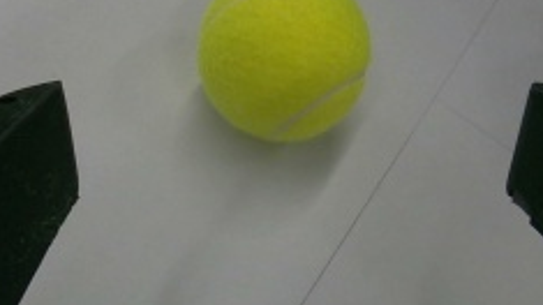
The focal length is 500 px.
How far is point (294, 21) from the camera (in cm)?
16.3
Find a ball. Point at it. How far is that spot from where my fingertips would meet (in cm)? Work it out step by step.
Where the fingertips would meet: pixel (283, 128), depth: about 10.8 cm
Ball: pixel (287, 51), depth: about 16.3 cm
Forward = object depth - fingertip depth = 16.3 - 10.8 = 5.5 cm
Right of the fingertips: about 0.4 cm
Down from the fingertips: about -2.7 cm
Distance = sqrt(forward^2 + right^2 + down^2) = sqrt(5.5^2 + 0.4^2 + (-2.7)^2) = 6.1 cm
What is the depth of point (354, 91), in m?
0.18
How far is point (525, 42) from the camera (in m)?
0.28
